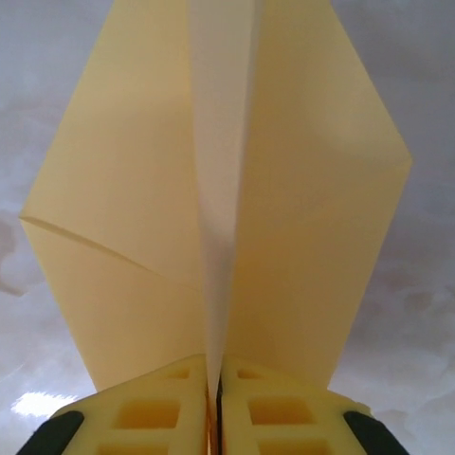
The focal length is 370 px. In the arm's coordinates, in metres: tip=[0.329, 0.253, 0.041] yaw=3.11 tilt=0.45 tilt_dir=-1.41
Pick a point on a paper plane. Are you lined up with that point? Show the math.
Paper plane: pixel (289, 218)
Going straight down, the gripper lands at: (223, 337)
Error right in the picture ≈ 0.020 m
Error up in the picture ≈ 0.039 m
Picture right, in the arm's axes = (cos(yaw), sin(yaw)) = (cos(3.11), sin(3.11)) = (-1.000, 0.032)
Picture up, in the arm's axes = (-sin(yaw), cos(yaw)) = (-0.032, -1.000)
Move = error right × picture right + error up × picture up = 0.020 × (-1.000, 0.032) + 0.039 × (-0.032, -1.000) = (-0.021, -0.038) m
New position = tip + move = (0.329, 0.253) + (-0.021, -0.038) = (0.308, 0.215) m
Length of the move = √((-0.021)² + (-0.038)²) = 0.043 m
Lined up (within 0.02 m)? 0.043 ≥ 0.02, so no
